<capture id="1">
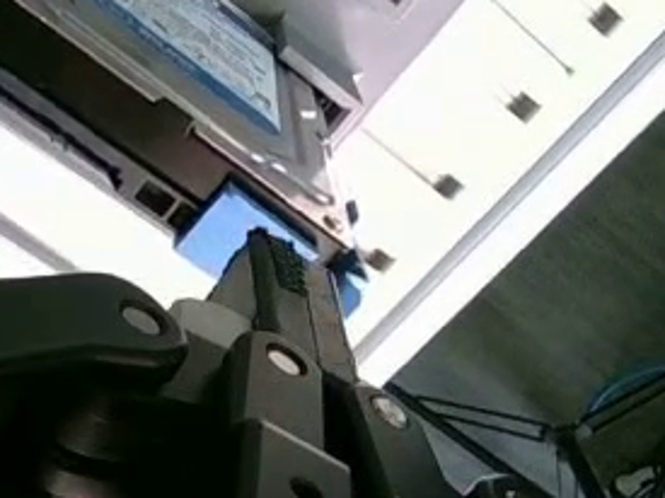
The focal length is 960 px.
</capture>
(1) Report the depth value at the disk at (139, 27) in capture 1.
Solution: 22.8 cm.
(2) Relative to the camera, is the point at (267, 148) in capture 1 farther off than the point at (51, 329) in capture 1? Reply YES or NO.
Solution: YES.
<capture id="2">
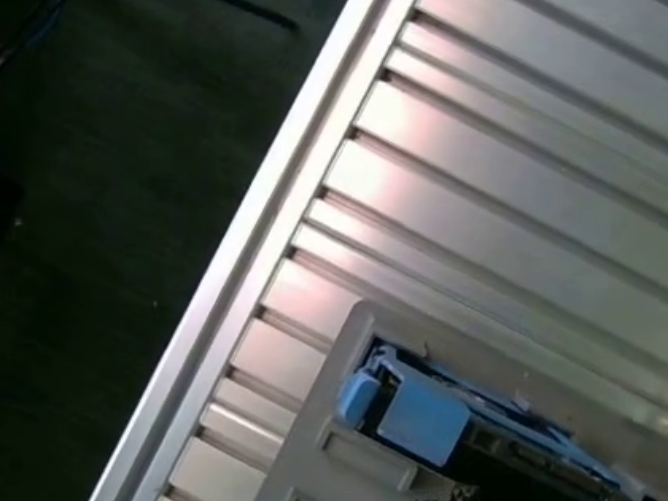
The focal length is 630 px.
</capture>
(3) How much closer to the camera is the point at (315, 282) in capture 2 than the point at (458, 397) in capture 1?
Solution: 105.1 cm.
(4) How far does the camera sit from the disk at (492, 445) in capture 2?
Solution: 21.1 cm.
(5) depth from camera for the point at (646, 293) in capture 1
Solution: 138.4 cm.
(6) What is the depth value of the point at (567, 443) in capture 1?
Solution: 132.0 cm.
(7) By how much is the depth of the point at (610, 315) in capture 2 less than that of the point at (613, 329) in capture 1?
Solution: 105.1 cm.
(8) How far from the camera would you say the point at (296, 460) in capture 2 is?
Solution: 36.2 cm.
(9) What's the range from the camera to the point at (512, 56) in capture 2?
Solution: 37.0 cm.
